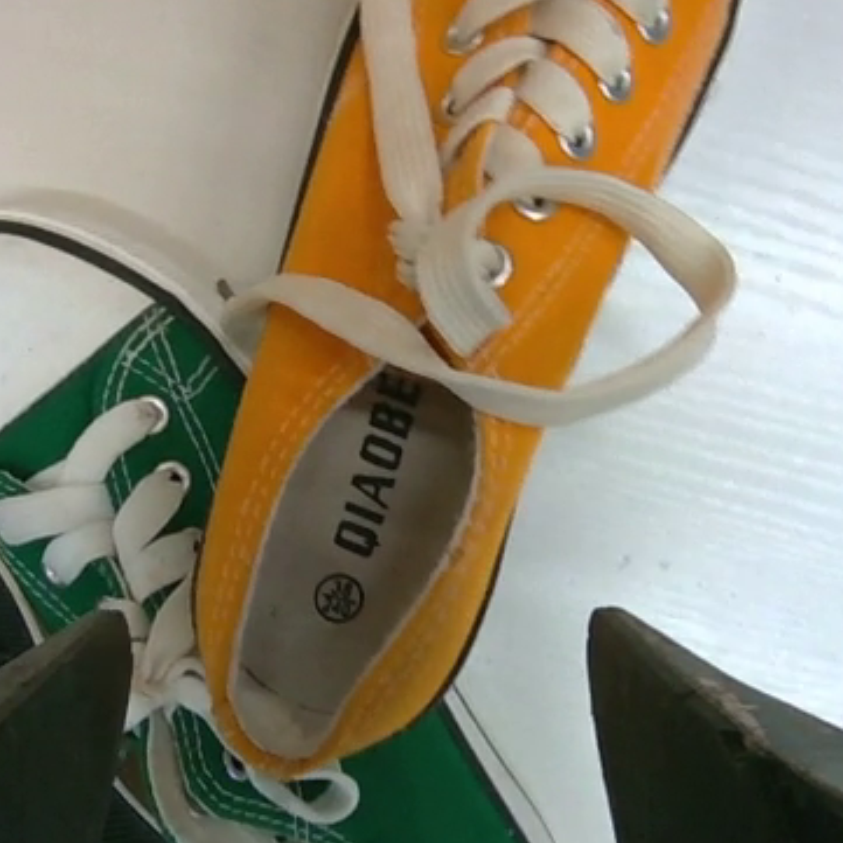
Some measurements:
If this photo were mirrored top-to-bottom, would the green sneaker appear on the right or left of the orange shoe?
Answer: Left.
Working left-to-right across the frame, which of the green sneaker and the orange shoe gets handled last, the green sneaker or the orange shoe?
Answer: The orange shoe.
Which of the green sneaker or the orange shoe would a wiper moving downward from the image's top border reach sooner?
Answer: The orange shoe.
